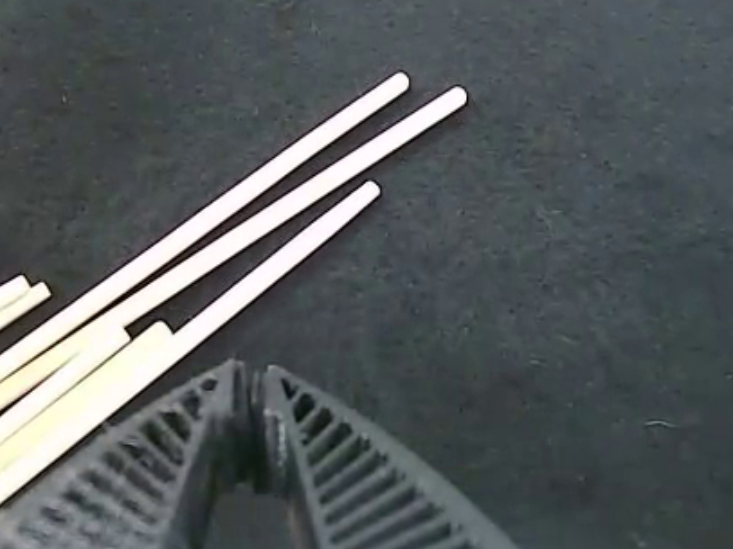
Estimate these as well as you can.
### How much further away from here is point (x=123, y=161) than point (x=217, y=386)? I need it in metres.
0.100 meters.

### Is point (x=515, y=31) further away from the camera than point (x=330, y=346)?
Yep.

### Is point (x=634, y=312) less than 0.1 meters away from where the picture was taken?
Nope.

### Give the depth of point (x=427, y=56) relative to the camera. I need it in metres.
0.237 meters.

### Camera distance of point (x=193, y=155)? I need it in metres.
0.226 meters.

